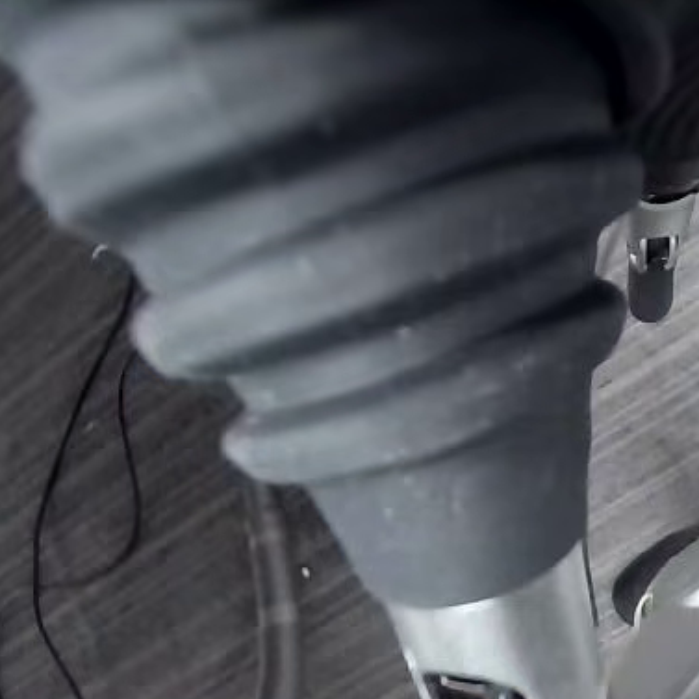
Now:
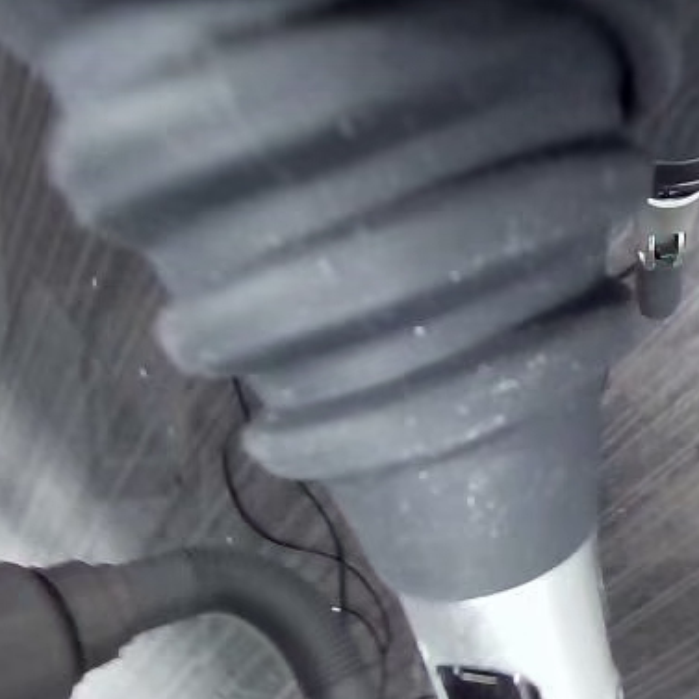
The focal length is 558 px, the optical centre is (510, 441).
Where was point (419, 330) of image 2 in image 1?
moved
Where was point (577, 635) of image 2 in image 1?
on the gripper
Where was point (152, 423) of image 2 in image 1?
out of view
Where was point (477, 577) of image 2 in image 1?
on the gripper
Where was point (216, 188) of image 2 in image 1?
on the gripper
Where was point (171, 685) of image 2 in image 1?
out of view
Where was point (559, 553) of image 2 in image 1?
on the gripper
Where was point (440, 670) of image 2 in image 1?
on the gripper
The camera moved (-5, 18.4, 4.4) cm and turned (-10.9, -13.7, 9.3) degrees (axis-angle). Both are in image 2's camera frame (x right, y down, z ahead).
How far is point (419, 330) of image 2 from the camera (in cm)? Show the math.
Match in image 1: it moved, so can't triangulate
Depth ≈ 4.8 cm
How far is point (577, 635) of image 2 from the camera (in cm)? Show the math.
Match in image 1: it moves with the camera, so can't triangulate
Depth ≈ 6.8 cm
